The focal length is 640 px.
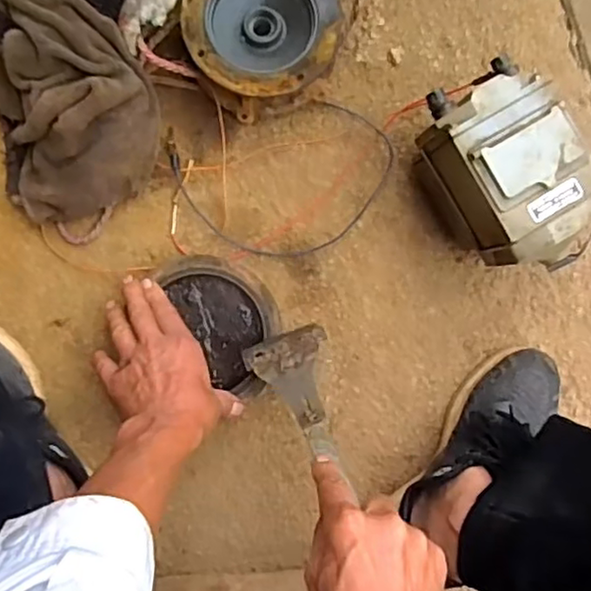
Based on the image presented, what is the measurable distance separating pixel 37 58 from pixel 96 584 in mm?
429

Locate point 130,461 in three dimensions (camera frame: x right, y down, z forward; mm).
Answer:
(-108, 108, 425)

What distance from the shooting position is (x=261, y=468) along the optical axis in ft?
2.135

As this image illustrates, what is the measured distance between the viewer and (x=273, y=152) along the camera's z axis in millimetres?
648

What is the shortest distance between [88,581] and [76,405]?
332 mm

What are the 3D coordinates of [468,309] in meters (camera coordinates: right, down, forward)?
(0.181, 0.015, 0.672)

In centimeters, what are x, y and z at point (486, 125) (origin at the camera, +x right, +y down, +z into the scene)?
(16.0, -14.3, 53.4)

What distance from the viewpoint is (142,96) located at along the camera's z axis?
58.8cm

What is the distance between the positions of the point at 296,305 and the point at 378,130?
19.8 cm

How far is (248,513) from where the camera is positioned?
65.1cm

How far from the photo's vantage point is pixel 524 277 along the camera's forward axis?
67.6cm

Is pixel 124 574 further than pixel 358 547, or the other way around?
pixel 358 547

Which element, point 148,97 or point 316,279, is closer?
point 148,97

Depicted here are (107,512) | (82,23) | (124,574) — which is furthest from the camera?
(82,23)

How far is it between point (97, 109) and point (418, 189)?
321mm

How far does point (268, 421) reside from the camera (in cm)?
65.1

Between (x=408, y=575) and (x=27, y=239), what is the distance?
0.459m

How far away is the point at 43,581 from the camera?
0.316 metres

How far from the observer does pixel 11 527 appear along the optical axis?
0.375 meters

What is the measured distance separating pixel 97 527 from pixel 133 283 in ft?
0.884

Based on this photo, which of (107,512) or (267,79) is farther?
(267,79)

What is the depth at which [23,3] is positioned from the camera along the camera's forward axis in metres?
0.549

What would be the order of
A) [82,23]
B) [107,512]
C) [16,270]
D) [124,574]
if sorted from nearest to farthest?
[124,574], [107,512], [82,23], [16,270]
